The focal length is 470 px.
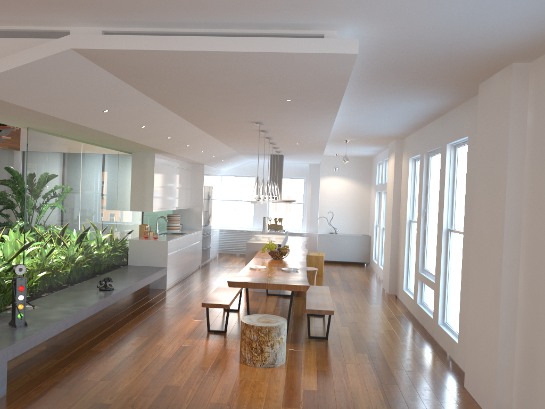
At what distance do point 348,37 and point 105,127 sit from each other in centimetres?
298

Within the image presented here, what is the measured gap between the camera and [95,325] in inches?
223

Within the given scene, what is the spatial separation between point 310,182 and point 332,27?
9.78 metres

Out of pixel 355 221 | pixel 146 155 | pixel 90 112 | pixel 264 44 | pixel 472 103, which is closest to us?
pixel 264 44

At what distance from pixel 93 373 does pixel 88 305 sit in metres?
1.08

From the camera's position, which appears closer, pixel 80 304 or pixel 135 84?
pixel 135 84

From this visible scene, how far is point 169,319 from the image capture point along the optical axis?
6.08 meters

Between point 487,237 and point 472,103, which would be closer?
point 487,237

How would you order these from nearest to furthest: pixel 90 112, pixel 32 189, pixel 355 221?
pixel 90 112 < pixel 32 189 < pixel 355 221

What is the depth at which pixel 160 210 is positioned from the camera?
8376mm

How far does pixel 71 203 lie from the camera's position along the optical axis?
5.99 metres

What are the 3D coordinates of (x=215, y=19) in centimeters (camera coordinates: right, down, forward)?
(-35, -113, 287)

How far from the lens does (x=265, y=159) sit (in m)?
11.7

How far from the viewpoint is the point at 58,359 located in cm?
450

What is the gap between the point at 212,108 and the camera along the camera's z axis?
16.2 ft

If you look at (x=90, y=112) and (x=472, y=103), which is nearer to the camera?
(x=90, y=112)

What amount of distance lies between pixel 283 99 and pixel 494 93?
1.76m

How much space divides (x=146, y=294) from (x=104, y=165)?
2124 mm

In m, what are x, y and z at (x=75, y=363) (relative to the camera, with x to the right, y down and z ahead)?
(-1.85, 1.49, 4.42)

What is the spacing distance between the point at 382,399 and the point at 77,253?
4279 millimetres

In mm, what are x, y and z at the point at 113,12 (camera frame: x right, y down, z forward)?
(-956, -1150, 2830)

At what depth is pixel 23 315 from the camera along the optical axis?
429cm

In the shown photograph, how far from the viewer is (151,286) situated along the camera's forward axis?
7.93 metres
